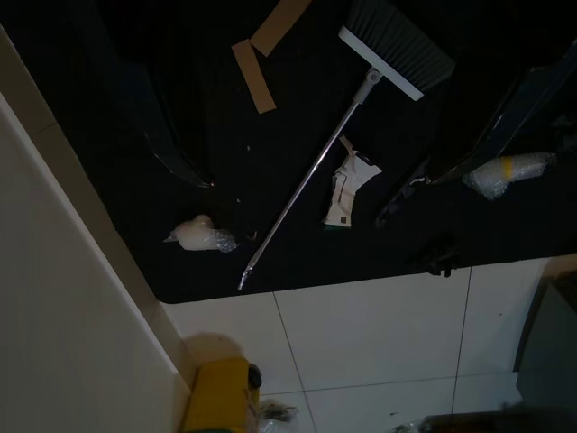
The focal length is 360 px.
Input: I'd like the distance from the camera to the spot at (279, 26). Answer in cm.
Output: 52.6 cm or so.
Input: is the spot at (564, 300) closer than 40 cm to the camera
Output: No
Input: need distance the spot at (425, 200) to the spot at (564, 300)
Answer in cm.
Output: Around 37.4 cm, point to point.
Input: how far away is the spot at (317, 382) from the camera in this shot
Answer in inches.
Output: It's roughly 41.4 in from the lens.
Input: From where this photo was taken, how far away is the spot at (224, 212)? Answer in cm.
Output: That's 70.8 cm.
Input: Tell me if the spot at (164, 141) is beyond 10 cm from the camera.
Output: No
